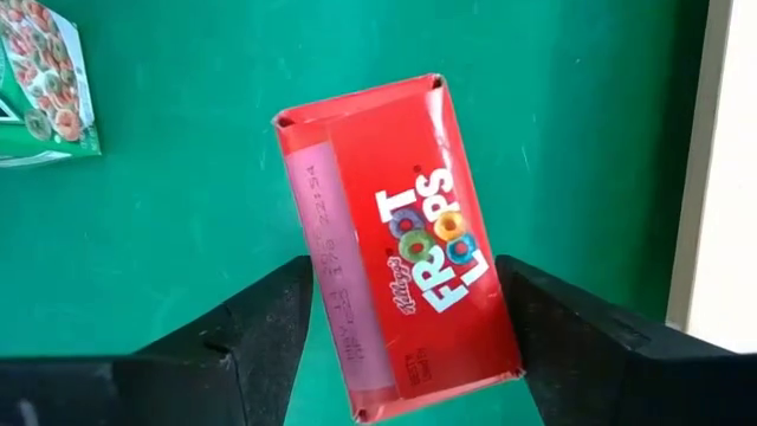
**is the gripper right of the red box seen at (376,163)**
yep

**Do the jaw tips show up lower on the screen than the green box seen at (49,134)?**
yep

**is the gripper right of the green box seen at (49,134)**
yep

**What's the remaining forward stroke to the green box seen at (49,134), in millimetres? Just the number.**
75

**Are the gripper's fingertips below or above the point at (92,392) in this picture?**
above

